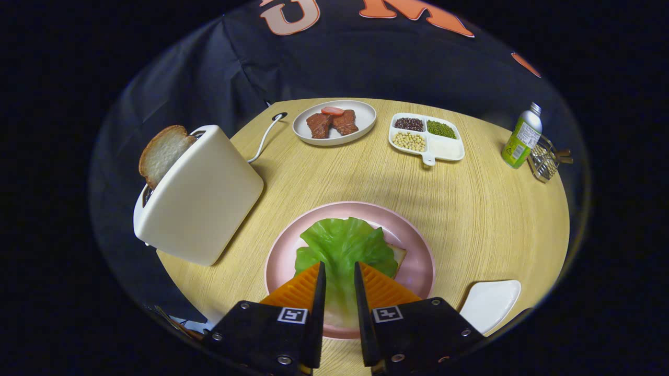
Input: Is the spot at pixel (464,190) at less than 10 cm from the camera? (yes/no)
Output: no
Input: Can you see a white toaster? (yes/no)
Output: yes
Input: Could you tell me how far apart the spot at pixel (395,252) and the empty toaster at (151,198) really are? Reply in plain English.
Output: The camera can't see the empty toaster from here.
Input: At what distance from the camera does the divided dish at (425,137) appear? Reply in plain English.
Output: The photo places the divided dish at (425,137) at a depth of 30.4 cm.
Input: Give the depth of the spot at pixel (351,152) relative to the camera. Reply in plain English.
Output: The camera sees the spot at pixel (351,152) at a depth of 33.4 cm.
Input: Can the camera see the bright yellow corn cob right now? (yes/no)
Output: no
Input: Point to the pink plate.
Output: (418,246)
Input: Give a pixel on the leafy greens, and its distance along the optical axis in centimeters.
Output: (343,243), 19.0 cm
